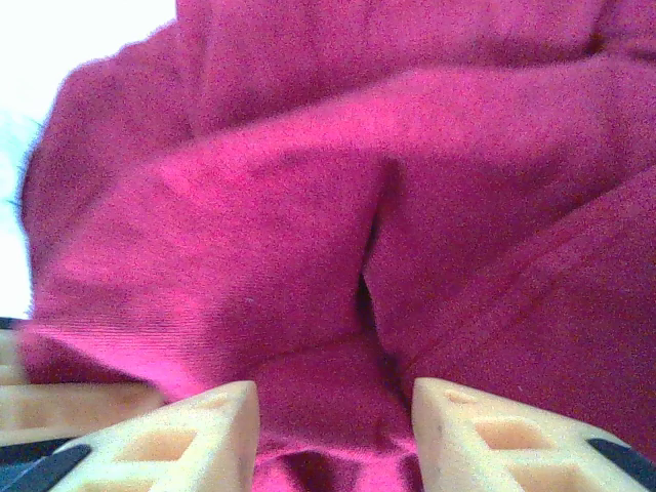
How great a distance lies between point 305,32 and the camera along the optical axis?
175 millimetres

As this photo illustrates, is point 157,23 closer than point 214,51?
No

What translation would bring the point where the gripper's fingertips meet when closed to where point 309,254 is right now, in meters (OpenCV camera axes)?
(-0.008, -0.033, 0.039)

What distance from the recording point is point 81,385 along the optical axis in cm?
12.2

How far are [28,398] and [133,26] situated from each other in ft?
0.695

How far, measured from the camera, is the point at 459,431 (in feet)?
0.218

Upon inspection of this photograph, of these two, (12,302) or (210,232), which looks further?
(12,302)

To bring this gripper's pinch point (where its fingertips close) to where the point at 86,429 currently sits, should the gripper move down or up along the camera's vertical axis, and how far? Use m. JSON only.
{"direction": "down", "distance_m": 0.018}

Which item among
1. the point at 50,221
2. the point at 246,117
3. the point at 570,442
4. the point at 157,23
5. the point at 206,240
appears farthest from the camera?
the point at 157,23

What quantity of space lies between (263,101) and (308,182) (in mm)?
60

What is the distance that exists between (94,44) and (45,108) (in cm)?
5.1

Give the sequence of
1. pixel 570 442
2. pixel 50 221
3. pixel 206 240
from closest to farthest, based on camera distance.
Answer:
pixel 570 442 → pixel 206 240 → pixel 50 221

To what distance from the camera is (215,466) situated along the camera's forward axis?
63 millimetres

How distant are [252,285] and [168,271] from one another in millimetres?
25

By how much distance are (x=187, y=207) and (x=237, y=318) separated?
1.46 inches

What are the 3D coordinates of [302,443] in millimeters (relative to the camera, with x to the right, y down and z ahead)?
(-8, 59, 119)

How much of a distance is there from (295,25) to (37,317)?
0.148m

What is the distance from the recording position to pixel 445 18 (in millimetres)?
163

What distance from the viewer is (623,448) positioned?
0.061 meters

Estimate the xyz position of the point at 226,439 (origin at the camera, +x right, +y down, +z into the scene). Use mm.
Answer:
(-18, 33, 68)

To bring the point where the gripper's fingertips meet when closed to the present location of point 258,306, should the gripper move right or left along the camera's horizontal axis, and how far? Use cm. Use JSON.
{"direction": "left", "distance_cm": 2.4}

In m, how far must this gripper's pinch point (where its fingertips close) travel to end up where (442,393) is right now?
0.025

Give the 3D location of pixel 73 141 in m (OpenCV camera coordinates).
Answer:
(-0.130, -0.053, 0.200)

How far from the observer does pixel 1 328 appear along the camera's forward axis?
0.406ft

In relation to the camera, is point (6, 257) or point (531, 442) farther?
point (6, 257)

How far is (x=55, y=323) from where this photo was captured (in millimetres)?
116

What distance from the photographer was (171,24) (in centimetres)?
20.7
